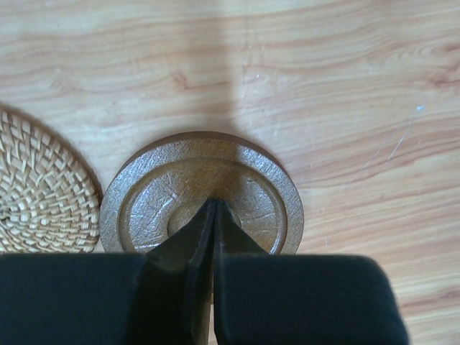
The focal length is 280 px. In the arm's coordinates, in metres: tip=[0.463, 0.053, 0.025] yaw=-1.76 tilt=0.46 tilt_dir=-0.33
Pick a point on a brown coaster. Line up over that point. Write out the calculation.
Brown coaster: at (162, 186)
Going straight down, the gripper lands at: (215, 201)
Error right in the image ~ -0.026 m
Error up in the image ~ 0.015 m
Image right, in the arm's axes = (cos(yaw), sin(yaw)) = (cos(-1.76), sin(-1.76)) = (-0.188, -0.982)
Image up, in the arm's axes = (-sin(yaw), cos(yaw)) = (0.982, -0.188)
Move = error right * image right + error up * image up = -0.026 * (-0.188, -0.982) + 0.015 * (0.982, -0.188) = (0.020, 0.023) m
New position = tip + move = (0.463, 0.053) + (0.020, 0.023) = (0.483, 0.076) m
Length of the move = sqrt(0.020**2 + 0.023**2) = 0.030 m
Lined up to begin with (within 0.02 m)? 0.030 >= 0.02, so no
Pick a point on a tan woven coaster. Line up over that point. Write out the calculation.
Tan woven coaster: at (48, 194)
Going straight down, the gripper lands at: (215, 201)
Error right in the image ~ -0.084 m
Error up in the image ~ 0.010 m
Image right, in the arm's axes = (cos(yaw), sin(yaw)) = (cos(-1.76), sin(-1.76)) = (-0.188, -0.982)
Image up, in the arm's axes = (-sin(yaw), cos(yaw)) = (0.982, -0.188)
Move = error right * image right + error up * image up = -0.084 * (-0.188, -0.982) + 0.010 * (0.982, -0.188) = (0.026, 0.081) m
New position = tip + move = (0.463, 0.053) + (0.026, 0.081) = (0.489, 0.134) m
Length of the move = sqrt(0.026**2 + 0.081**2) = 0.085 m
Lined up to begin with (within 0.02 m)? 0.085 >= 0.02, so no
